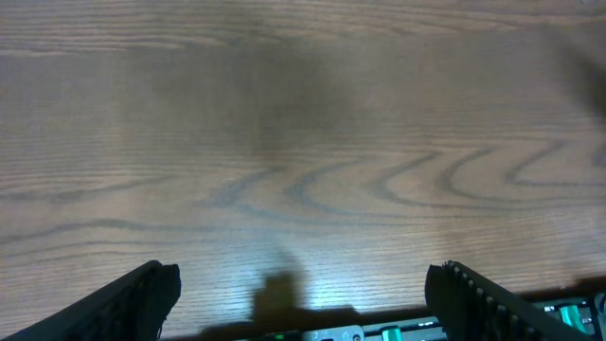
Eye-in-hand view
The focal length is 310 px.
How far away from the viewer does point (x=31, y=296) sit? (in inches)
14.6

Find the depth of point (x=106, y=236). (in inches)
15.2

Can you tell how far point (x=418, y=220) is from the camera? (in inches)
16.3

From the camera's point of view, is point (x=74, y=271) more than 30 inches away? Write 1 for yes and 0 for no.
0

